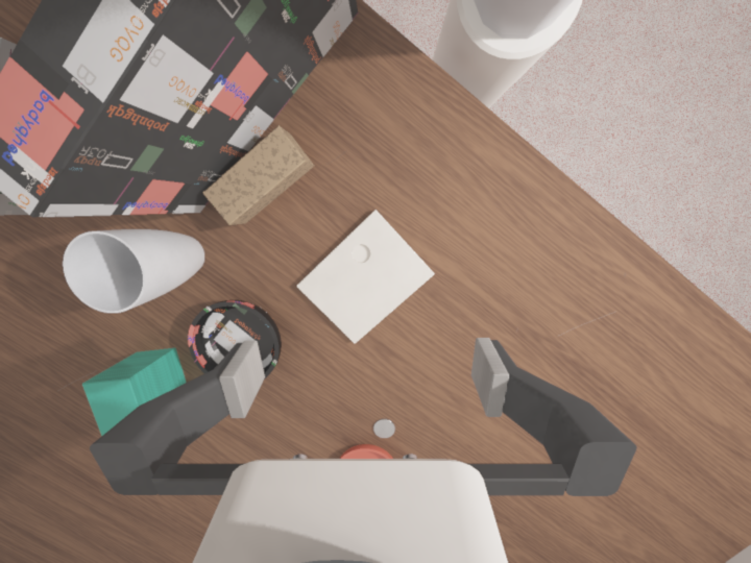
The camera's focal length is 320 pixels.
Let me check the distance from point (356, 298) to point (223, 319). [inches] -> 5.1
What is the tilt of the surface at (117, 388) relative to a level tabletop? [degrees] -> 0
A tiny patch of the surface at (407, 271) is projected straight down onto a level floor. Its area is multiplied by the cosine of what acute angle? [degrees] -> 0
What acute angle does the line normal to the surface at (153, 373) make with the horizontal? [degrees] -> 0
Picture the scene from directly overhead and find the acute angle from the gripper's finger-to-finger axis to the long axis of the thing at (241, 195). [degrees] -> 36
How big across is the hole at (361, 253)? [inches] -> 0.7
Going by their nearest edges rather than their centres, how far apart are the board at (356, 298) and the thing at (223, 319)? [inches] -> 1.4
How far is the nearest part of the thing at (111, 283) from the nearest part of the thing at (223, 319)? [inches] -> 1.1
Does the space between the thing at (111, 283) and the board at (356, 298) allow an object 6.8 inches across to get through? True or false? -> false
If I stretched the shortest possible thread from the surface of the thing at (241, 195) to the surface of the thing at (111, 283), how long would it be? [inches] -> 1.6
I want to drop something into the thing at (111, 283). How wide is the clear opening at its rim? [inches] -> 2.1
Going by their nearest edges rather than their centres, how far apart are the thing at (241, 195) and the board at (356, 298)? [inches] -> 2.5
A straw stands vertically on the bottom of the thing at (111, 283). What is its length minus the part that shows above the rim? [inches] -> 3.3
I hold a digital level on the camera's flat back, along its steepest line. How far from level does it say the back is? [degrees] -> 13
